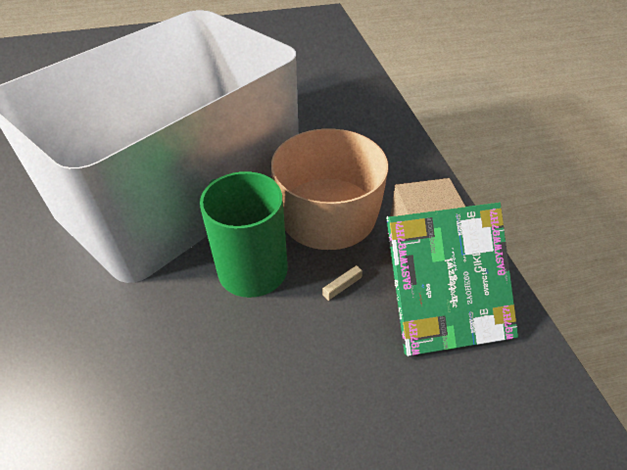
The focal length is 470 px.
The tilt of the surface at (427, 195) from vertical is 90°.
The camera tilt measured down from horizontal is 48°.
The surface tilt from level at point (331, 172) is 83°.
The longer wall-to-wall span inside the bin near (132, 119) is 11.8 inches.
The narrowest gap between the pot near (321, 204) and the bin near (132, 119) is 0.7 inches.
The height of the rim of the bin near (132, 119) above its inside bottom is 6.7 inches.
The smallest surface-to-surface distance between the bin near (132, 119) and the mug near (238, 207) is 0.2 inches.
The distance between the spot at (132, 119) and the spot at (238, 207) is 9.7 inches.
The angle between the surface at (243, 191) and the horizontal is 90°.
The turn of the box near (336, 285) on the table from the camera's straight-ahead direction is 51°.
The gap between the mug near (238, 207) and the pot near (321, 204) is 0.8 inches.
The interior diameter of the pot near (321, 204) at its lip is 5.3 inches.
